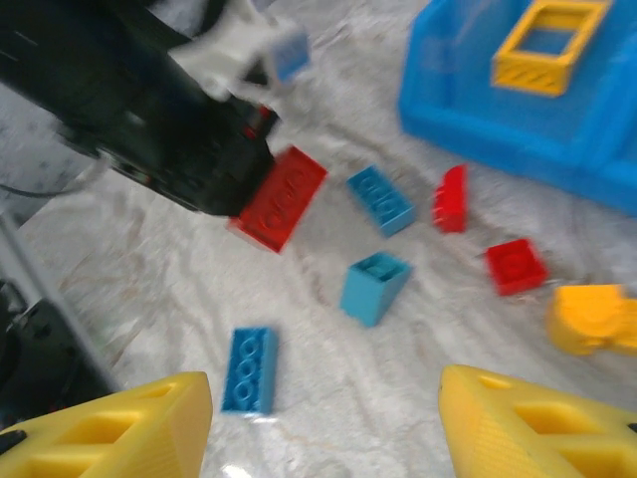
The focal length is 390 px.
> Give your best guess for how wide the light blue brick at 374,281 is. Answer in centimetres.
4 cm
> Between the light blue brick at 374,281 and the bright blue bin at 454,39, what's the distance, in centimetres?
22 cm
> Guess how far the light blue brick at 374,281 is from the lens. Answer in centimetres.
28 cm
